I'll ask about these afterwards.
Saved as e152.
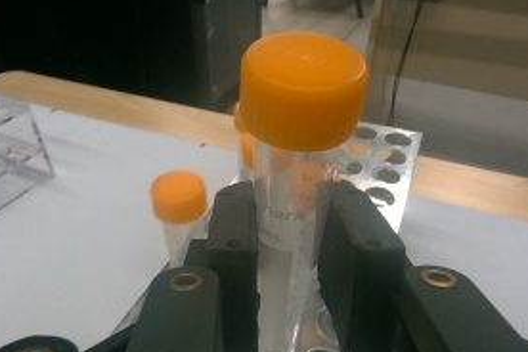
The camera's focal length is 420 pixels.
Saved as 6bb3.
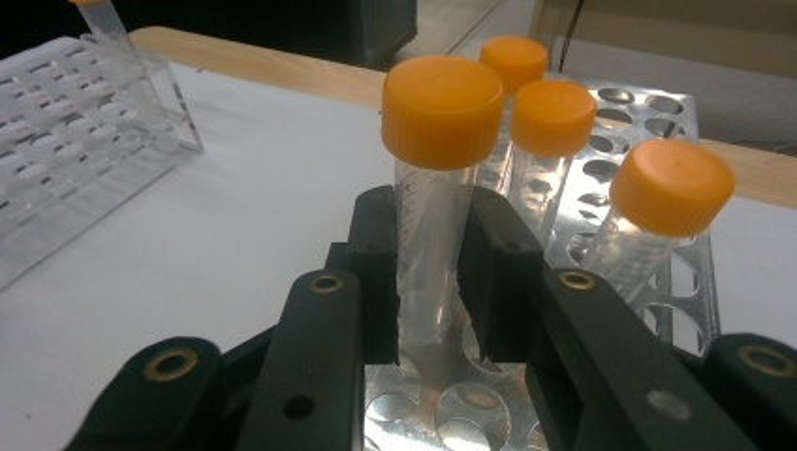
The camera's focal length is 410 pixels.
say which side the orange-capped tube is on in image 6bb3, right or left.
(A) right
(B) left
A
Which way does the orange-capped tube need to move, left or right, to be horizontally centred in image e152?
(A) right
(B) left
A
